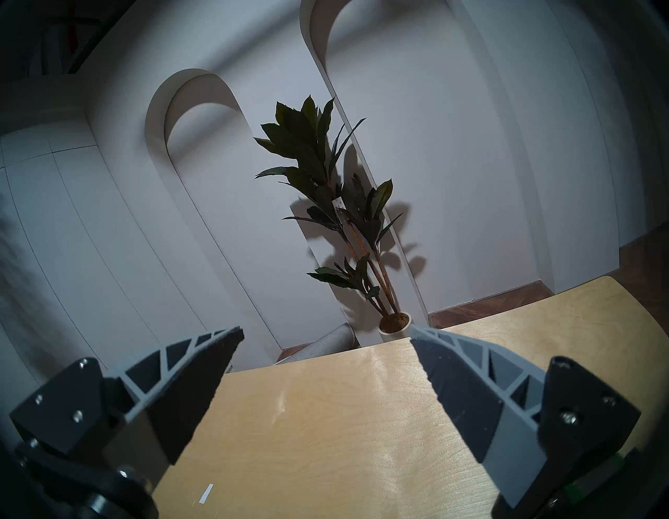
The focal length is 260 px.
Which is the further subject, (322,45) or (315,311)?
(315,311)

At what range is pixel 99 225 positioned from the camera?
1.519 m

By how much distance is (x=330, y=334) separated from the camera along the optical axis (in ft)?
5.483

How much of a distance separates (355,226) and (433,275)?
2.259 feet

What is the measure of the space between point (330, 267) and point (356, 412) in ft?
3.941

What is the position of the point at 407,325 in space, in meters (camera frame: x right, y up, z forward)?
(0.461, -0.391, 1.451)

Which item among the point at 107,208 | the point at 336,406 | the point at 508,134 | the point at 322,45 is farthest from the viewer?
the point at 107,208

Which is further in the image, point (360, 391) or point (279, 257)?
point (279, 257)

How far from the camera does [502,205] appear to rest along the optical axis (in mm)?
1404

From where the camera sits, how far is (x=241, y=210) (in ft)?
5.941

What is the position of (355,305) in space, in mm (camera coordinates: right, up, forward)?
(183, -317, 1693)

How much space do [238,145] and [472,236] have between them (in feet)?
5.293

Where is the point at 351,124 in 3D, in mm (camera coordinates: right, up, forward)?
(134, 781, 1450)

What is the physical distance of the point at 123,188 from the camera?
1.721 metres

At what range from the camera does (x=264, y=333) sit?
2.137m

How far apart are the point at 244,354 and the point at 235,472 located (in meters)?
1.841

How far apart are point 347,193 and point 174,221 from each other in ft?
4.232

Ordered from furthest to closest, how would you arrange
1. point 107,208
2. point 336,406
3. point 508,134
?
point 107,208
point 508,134
point 336,406

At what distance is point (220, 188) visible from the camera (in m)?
1.785

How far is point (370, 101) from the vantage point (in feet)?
4.508

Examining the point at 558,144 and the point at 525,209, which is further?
the point at 525,209

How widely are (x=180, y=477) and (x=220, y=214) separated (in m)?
1.699

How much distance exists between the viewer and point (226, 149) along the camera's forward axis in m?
1.660
